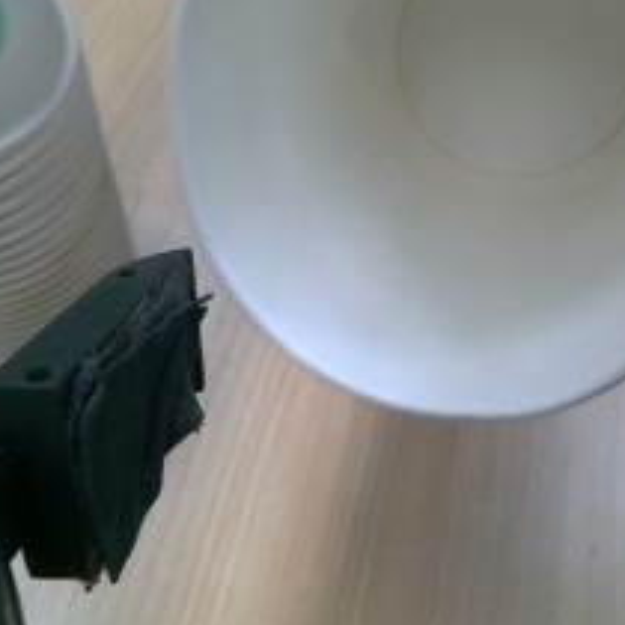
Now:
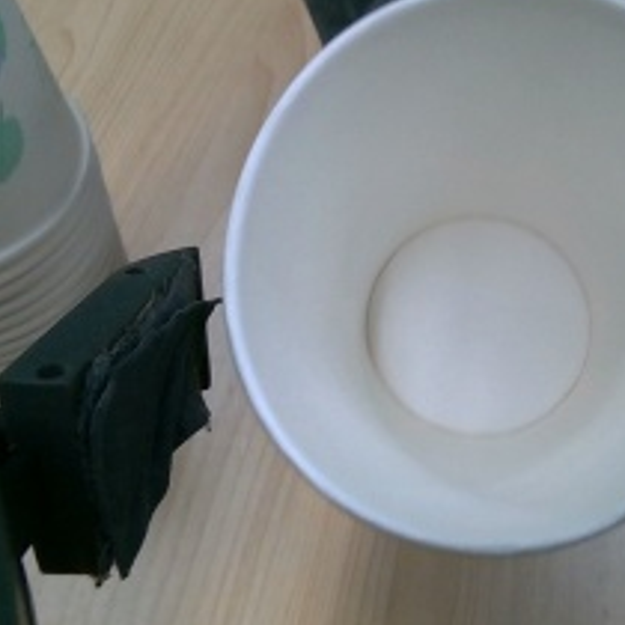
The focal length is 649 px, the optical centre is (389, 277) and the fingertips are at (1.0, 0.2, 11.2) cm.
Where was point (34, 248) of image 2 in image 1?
[17, 149]
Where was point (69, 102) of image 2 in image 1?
out of view
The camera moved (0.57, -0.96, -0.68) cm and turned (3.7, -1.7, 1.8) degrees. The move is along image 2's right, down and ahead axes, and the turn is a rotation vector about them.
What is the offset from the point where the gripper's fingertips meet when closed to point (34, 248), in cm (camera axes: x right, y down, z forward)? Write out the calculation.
Match in image 1: (17, 149)
Lens distortion: small
Without the rotation = (17, 149) rotated by (-3.7, 1.7, -1.8) degrees = (43, 205)
Disparity in y = 205 − 248 = -43 px
Pixels from centre = 205 − 277 = -72 px
Depth = (focal length × move down − pixels from centre × move ahead) / disparity = (649 × (-0.96) − (-72) × (-0.68)) / (-43) = (-623.04 − 48.96) / (-43) = -672 / (-43) = 15.6 cm
Right of the camera = (x − centre x) × depth / focal length = (34 − 389) × 15.6 / 649 = -8.5 cm
Down from the camera = (y − centre y) × depth / focal length = (248 − 277) × 15.6 / 649 = -0.7 cm
Offset = (right, down, depth) − fingertips = (-8.5, -0.7, 15.6) − (1.0, 0.2, 11.2) = (-9.5, -0.9, 4.4) cm
Would closing now pinch that exact spot? no
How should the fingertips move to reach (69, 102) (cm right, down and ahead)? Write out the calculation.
Match in image 1: out of view, so can't triangulate
Estimated depth ≈ 15.9 cm
Right of the camera = (x − centre x) × depth / focal length = (69 − 389) × 15.9 / 649 = -7.8 cm
Down from the camera = (y − centre y) × depth / focal length = (102 − 277) × 15.9 / 649 = -4.3 cm
Offset = (right, down, depth) − fingertips = (-7.8, -4.3, 15.9) − (1.0, 0.2, 11.2) = (-8.8, -4.5, 4.7) cm
Would closing now pinch that exact spot? no
